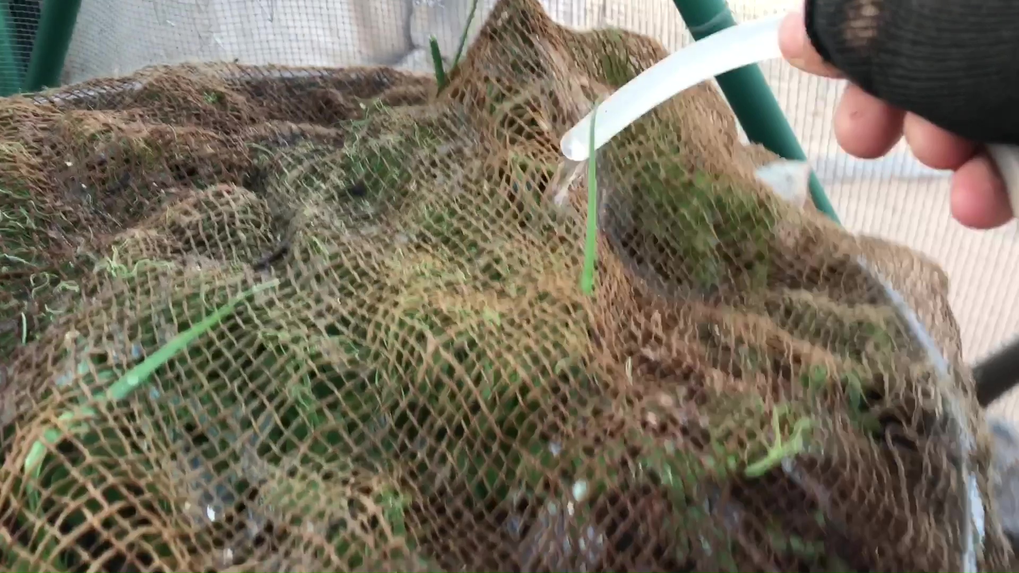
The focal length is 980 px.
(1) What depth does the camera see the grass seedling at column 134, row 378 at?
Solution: Around 0.255 meters
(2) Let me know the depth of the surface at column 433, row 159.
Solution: Around 0.349 meters
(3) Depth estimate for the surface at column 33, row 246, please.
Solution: Around 0.320 meters
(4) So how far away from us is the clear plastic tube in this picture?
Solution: Around 0.318 meters
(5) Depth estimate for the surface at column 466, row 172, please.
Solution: Around 0.337 meters
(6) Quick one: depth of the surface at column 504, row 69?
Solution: Around 0.351 meters
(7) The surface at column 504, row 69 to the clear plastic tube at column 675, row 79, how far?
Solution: Around 0.065 meters
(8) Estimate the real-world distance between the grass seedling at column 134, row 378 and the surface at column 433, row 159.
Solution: Around 0.136 meters
